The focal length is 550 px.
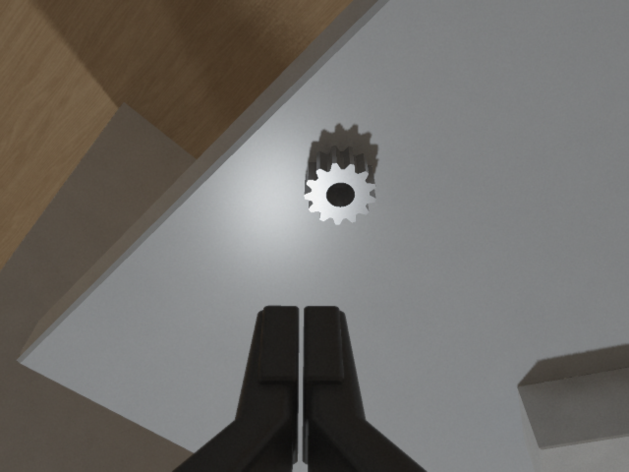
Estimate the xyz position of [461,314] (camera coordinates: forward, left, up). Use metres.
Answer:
(0.240, -0.064, -0.034)

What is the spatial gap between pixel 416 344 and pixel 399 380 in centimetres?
2.5

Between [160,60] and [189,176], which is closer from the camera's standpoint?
[189,176]

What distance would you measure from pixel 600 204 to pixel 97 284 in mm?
202

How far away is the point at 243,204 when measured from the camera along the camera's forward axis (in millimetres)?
207

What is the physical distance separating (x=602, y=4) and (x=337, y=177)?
9.5 cm

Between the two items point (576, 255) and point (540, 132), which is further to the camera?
point (576, 255)

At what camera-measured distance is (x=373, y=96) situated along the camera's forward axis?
0.182 meters

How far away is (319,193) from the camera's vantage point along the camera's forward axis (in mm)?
189

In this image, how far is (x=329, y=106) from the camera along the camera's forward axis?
18.4cm

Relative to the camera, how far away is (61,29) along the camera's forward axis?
101.4 centimetres

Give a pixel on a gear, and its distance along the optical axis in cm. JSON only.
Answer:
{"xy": [339, 197], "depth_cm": 19.7}

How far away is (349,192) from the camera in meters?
0.197

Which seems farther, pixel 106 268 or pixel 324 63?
pixel 106 268

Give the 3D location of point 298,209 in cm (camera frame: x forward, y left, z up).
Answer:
(20.8, 0.6, 1.0)

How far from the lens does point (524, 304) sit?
9.29 inches

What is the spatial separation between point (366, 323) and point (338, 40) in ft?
0.402

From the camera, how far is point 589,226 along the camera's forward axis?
212mm
